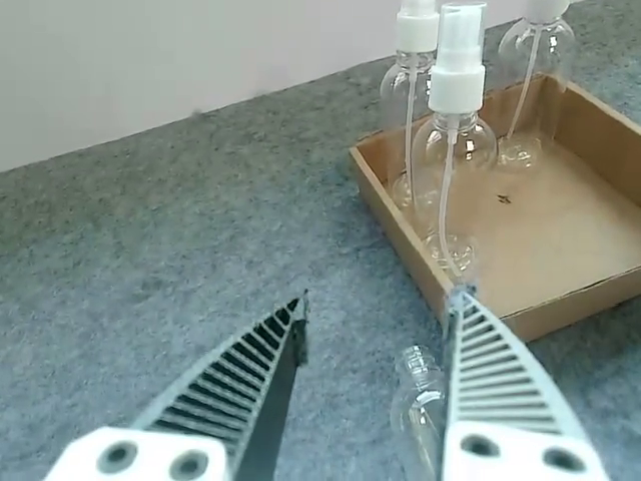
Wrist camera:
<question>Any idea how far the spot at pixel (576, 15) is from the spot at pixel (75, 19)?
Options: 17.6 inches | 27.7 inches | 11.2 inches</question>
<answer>17.6 inches</answer>
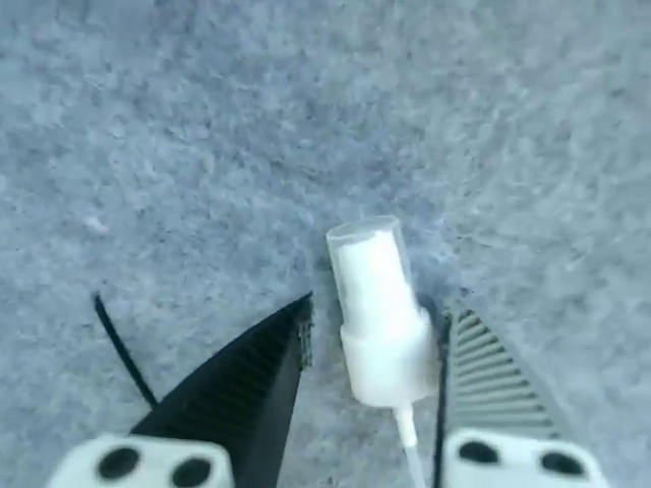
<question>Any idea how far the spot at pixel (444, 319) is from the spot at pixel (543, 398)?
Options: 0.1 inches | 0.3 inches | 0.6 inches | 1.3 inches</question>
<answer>1.3 inches</answer>
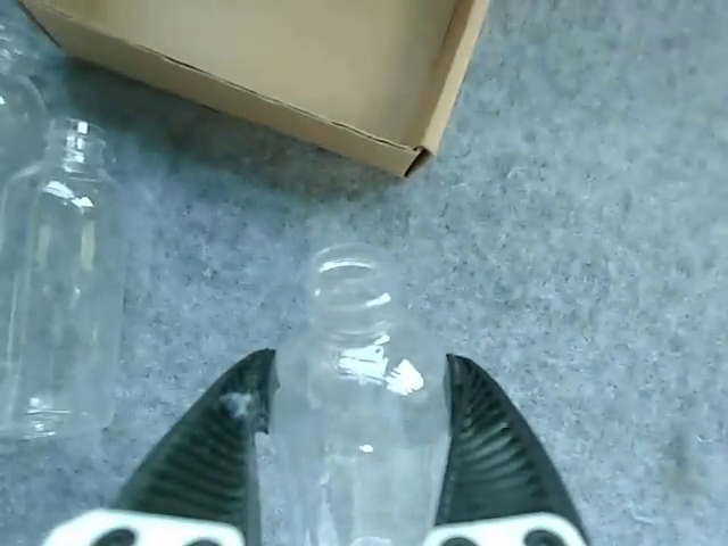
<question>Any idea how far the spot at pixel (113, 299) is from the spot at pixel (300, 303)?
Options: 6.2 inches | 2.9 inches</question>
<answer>2.9 inches</answer>
